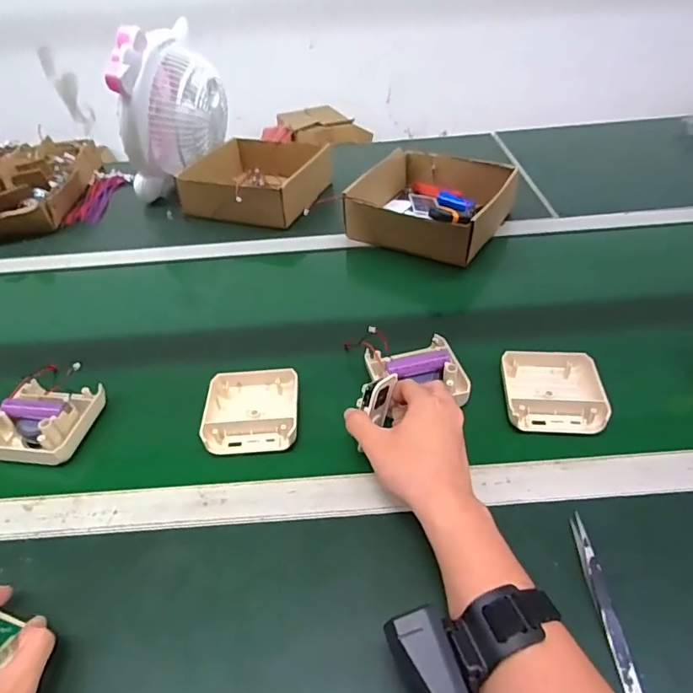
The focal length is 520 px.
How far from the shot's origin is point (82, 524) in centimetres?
45.1

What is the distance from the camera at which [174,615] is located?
0.386m

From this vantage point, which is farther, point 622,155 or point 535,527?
point 622,155

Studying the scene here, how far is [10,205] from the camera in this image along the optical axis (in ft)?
2.730

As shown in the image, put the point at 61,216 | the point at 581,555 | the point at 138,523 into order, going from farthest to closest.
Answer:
the point at 61,216, the point at 138,523, the point at 581,555

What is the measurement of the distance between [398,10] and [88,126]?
53.96 inches

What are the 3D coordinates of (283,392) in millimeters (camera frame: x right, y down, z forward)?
(-68, 49, 555)

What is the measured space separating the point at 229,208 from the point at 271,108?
1.691m

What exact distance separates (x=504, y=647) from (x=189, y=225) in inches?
31.31

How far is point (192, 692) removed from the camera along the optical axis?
1.147ft

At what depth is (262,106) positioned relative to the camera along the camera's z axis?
227.3 centimetres

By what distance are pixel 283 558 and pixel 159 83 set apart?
86.8 cm

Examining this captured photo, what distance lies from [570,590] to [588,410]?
16.9cm

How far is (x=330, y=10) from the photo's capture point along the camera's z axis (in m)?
2.009

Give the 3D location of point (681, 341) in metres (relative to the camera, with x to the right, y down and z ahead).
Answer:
(0.376, -0.006, 0.579)

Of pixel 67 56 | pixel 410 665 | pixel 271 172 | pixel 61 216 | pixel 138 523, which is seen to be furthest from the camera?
pixel 67 56

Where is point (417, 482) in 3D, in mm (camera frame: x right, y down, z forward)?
(54, 103, 389)

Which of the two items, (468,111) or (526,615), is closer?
(526,615)

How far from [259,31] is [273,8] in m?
0.107

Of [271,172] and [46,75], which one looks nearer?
[271,172]

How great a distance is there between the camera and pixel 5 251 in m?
0.830

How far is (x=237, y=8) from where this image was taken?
2.059 m

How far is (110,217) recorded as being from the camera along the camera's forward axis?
92.2 cm
